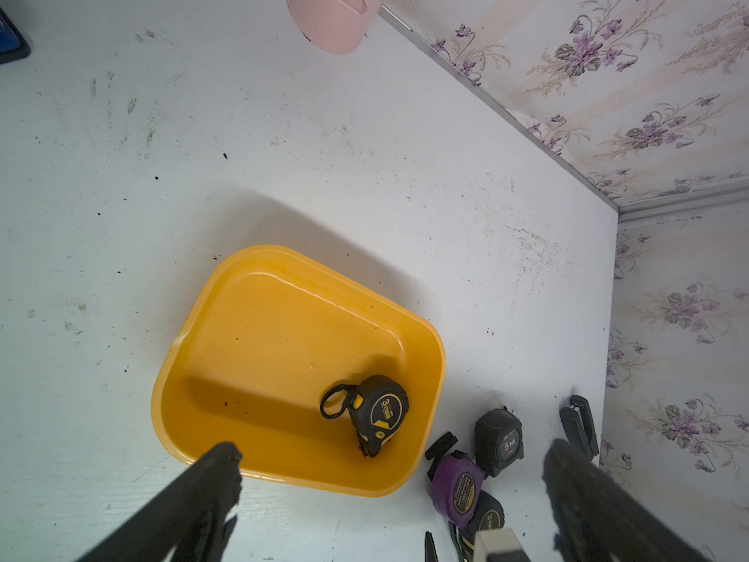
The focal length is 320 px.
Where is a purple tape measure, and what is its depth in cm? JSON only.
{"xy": [455, 475], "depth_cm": 39.2}
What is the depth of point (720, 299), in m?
0.598
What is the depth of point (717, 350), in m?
0.585
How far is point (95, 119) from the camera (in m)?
0.253
